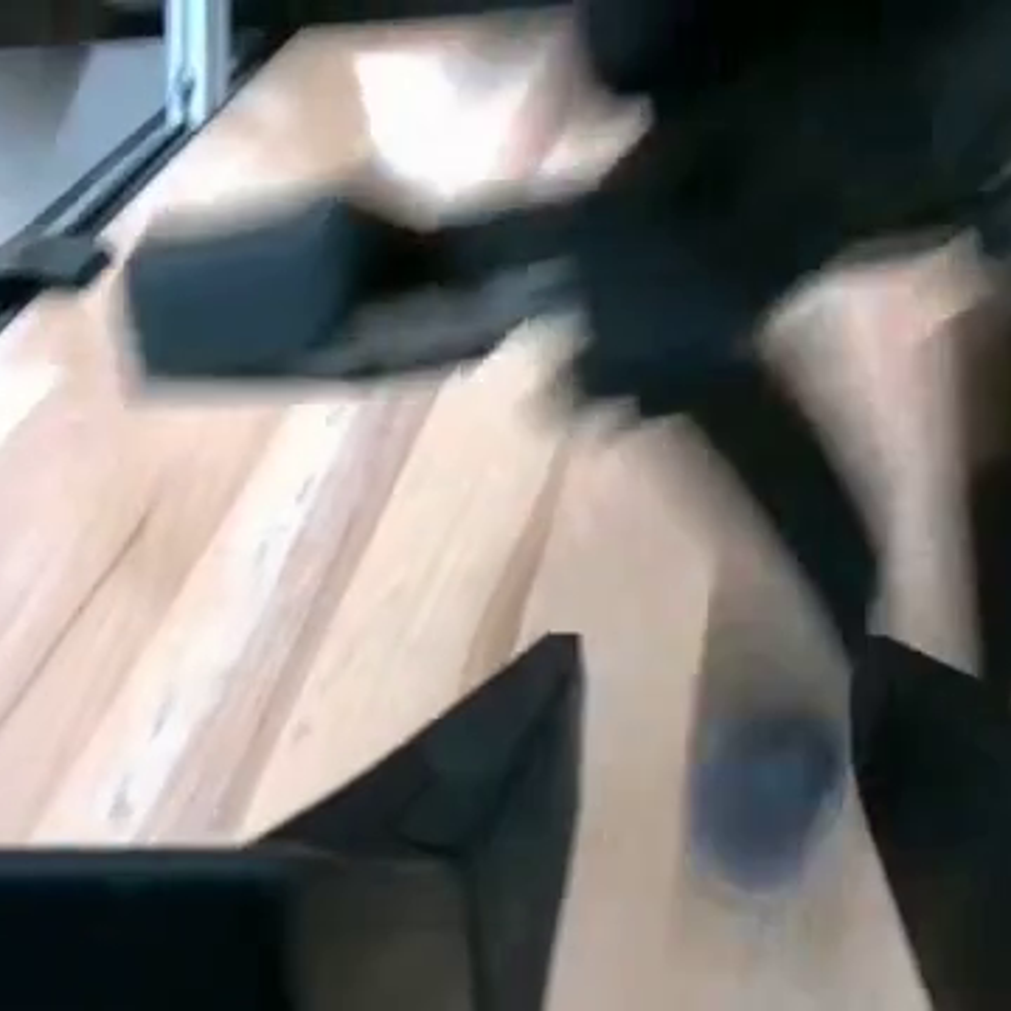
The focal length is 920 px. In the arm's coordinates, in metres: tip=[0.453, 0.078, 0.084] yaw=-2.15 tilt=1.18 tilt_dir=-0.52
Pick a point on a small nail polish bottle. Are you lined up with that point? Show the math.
Small nail polish bottle: pixel (768, 796)
Going straight down, the gripper lands at: (749, 926)
Gap right in the picture ≈ 0.006 m
Gap up in the picture ≈ 0.024 m
Picture right, in the arm's axes = (cos(yaw), sin(yaw)) = (cos(-2.15), sin(-2.15)) = (-0.547, -0.837)
Picture up, in the arm's axes = (-sin(yaw), cos(yaw)) = (0.837, -0.547)
Move = gap right × picture right + gap up × picture up = 0.006 × (-0.547, -0.837) + 0.024 × (0.837, -0.547) = (0.017, -0.018) m
New position = tip + move = (0.453, 0.078) + (0.017, -0.018) = (0.470, 0.060) m
Length of the move = √(0.017² + (-0.018)²) = 0.025 m
Lined up (within 0.02 m)? 0.025 ≥ 0.02, so no
